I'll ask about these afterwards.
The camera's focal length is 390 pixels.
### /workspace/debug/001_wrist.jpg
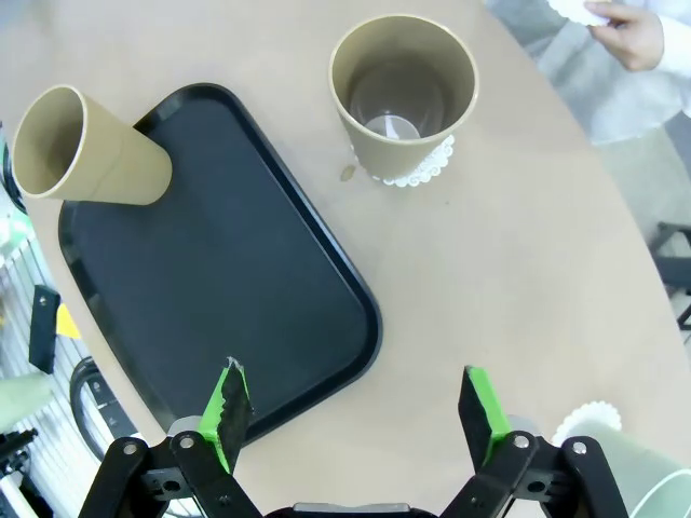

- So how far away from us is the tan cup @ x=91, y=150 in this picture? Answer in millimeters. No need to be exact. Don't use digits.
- two hundred nineteen millimetres
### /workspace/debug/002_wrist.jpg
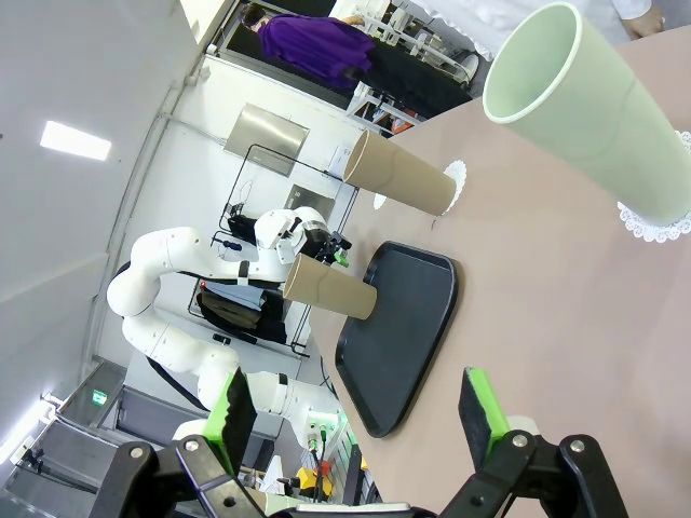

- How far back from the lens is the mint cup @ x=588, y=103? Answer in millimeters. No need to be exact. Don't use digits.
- one hundred fifty-six millimetres
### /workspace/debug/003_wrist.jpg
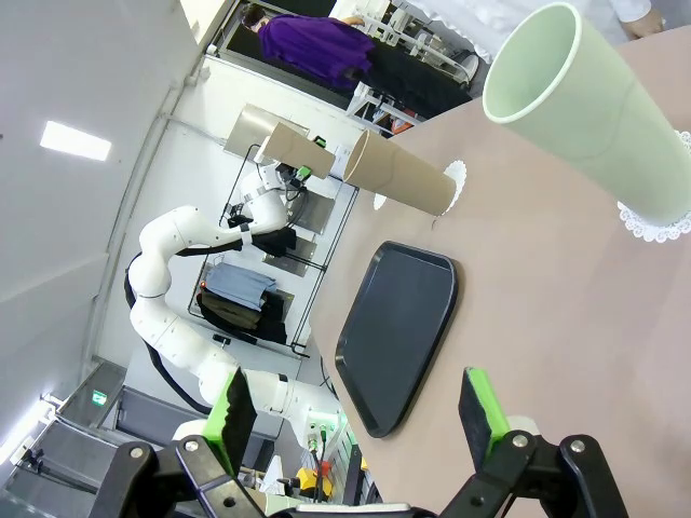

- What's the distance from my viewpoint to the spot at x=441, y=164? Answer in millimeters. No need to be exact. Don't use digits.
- six hundred fifty-one millimetres
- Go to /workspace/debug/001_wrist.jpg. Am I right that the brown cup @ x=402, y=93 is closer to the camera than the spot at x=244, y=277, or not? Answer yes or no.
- yes
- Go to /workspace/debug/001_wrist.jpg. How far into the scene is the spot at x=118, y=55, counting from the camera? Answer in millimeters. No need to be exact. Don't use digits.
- three hundred sixty-five millimetres
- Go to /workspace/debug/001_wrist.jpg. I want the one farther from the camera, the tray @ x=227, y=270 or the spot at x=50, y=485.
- the spot at x=50, y=485
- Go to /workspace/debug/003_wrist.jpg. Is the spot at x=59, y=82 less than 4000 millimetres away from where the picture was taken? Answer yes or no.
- yes
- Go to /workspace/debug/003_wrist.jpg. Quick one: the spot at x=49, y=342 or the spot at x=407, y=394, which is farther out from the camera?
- the spot at x=49, y=342
